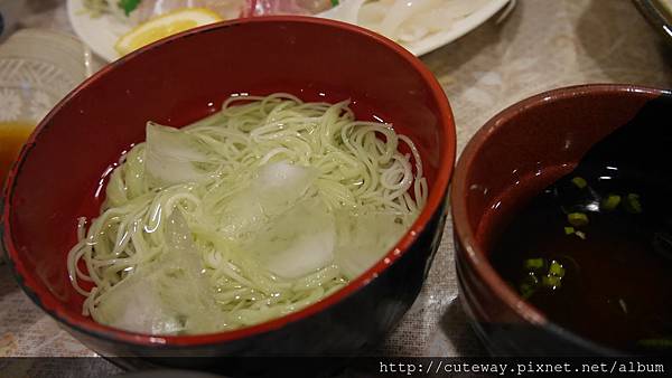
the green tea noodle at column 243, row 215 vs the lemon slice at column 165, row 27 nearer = green tea noodle
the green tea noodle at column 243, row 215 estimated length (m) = 0.126
